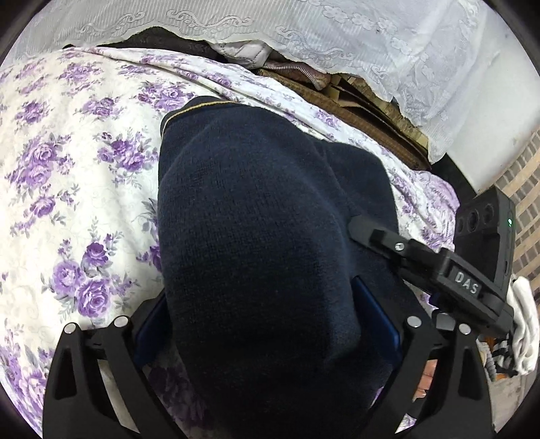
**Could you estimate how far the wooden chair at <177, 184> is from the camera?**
I don't see any wooden chair in this image.

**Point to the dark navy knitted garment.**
<257, 216>

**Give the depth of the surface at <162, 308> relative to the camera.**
Roughly 8.1cm from the viewpoint.

